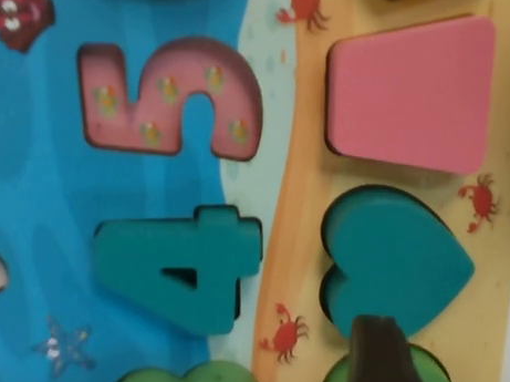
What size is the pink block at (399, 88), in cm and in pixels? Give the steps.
Physical size ≈ 3.6 cm
Edges: (326, 83), (490, 96)
Size in the image = √((490 − 326)² + (96 − 83)²) = 165 px
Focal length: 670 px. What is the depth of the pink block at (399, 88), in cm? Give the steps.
Depth = focal length × physical size ÷ size in the image = 670 × 3.6 ÷ 165 = 14.6 cm
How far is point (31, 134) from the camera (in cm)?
15.3
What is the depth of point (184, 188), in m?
0.16
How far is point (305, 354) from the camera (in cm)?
17.4
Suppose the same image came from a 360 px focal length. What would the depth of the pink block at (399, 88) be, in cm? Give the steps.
Depth = focal length × physical size ÷ size in the image = 360 × 3.6 ÷ 165 = 7.9 cm
